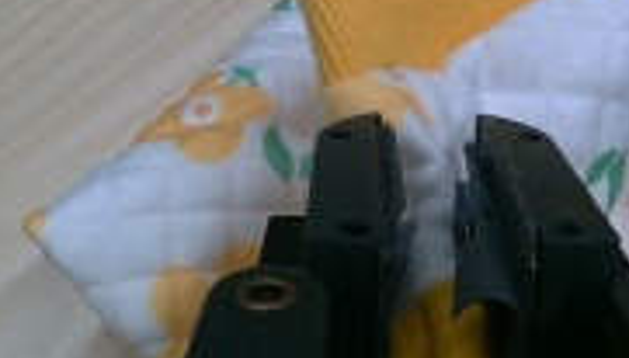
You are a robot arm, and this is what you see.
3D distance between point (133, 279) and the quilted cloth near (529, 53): 70 millimetres
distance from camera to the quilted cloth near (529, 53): 109 millimetres
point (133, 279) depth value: 121 millimetres
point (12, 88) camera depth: 204 millimetres
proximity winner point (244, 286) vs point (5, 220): Point (244, 286)
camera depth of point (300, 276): 74 millimetres
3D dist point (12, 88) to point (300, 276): 155 millimetres
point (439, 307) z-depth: 87 millimetres
